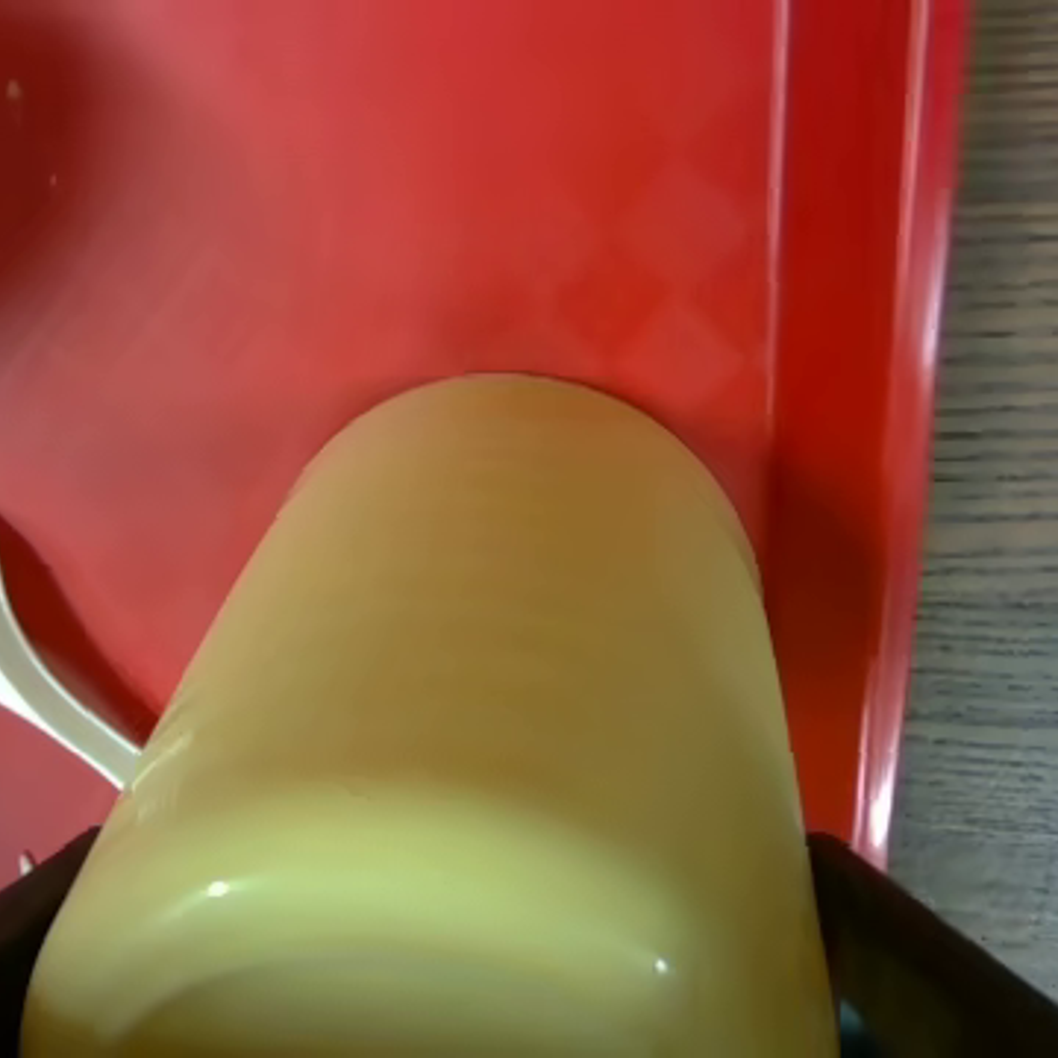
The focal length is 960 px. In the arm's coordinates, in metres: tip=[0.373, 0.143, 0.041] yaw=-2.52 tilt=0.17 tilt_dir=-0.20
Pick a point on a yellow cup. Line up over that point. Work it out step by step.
Yellow cup: at (465, 706)
Going straight down, the gripper lands at: (496, 662)
Gap right in the image ≈ 0.003 m
Gap up in the image ≈ 0.028 m, after correcting for the viewing angle (in raw pixels, the point is below the landing spot)
Image right, in the arm's axes = (cos(yaw), sin(yaw)) = (cos(-2.52), sin(-2.52)) = (-0.813, -0.582)
Image up, in the arm's axes = (-sin(yaw), cos(yaw)) = (0.582, -0.813)
Move = gap right × image right + gap up × image up = 0.003 × (-0.813, -0.582) + 0.028 × (0.582, -0.813) = (0.014, -0.025) m
Target = tip + move = (0.373, 0.143) + (0.014, -0.025) = (0.387, 0.118) m
Length of the move = √(0.014² + (-0.025)²) = 0.029 m
Lined up before the move (within 0.02 m)? 0.029 ≥ 0.02, so no
